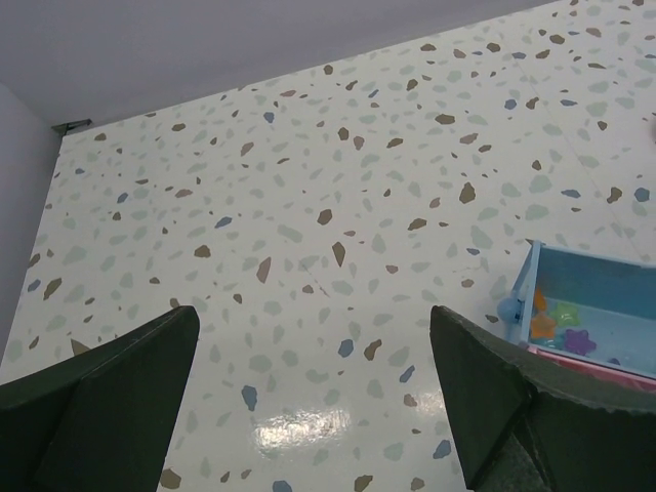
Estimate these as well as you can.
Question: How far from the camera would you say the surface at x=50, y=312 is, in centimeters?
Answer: About 40.9 centimeters.

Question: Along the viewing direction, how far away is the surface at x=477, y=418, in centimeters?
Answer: The depth is 10.2 centimeters.

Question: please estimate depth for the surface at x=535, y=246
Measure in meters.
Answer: Estimated at 0.266 meters.

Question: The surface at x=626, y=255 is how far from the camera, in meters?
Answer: That's 0.327 meters.

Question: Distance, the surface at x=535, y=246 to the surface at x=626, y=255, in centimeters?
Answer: Looks like 12.3 centimeters.

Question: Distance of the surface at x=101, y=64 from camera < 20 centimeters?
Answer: no

